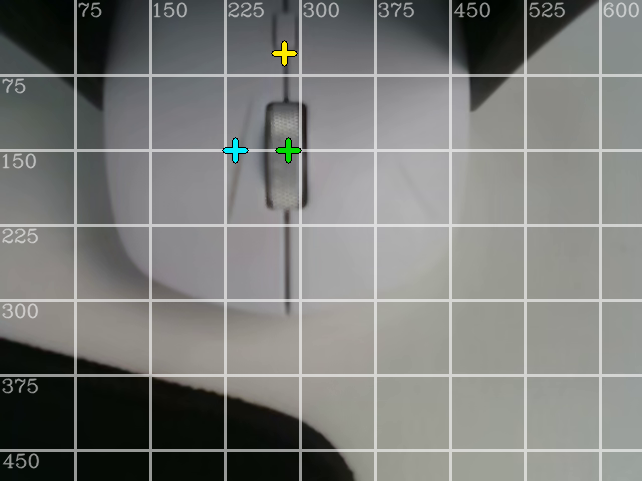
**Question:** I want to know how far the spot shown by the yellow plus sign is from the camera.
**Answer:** 77 mm.

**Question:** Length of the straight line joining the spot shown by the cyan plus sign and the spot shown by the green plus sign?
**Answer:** 8 mm.

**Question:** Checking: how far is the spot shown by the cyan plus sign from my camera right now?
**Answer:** 78 mm.

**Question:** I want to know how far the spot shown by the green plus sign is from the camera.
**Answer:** 78 mm.

